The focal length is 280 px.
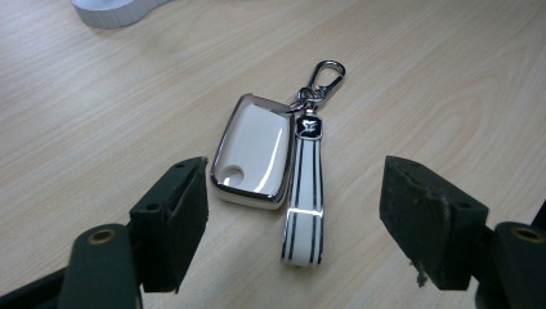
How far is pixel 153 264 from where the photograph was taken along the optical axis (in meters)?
0.068

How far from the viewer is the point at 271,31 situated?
228 millimetres

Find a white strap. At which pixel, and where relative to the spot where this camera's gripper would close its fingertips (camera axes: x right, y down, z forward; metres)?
(305, 193), offset (0.007, 0.012, 0.026)

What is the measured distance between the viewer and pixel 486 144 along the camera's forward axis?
0.177m

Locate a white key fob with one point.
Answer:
[254,153]

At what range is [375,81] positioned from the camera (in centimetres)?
20.2

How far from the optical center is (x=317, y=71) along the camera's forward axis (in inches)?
7.96

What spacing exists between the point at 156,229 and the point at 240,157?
0.295 feet

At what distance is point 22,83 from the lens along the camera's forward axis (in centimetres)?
19.2

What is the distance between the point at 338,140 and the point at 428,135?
59 mm

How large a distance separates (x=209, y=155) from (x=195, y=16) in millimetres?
139

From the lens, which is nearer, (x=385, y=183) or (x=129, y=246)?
(x=129, y=246)

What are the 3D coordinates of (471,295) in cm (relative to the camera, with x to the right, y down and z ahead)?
(8.4, 6.0, 11.7)

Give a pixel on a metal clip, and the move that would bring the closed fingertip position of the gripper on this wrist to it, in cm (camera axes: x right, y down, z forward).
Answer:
(322,72), offset (2.7, -6.8, 9.1)

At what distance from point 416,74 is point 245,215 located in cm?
16.4

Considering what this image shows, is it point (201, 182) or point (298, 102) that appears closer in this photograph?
point (201, 182)

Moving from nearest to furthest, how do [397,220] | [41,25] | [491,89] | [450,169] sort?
[397,220], [450,169], [491,89], [41,25]

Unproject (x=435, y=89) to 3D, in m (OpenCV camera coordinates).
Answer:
(0.117, -0.047, 0.200)

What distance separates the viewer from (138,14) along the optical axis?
0.228 meters

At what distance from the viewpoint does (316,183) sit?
144mm
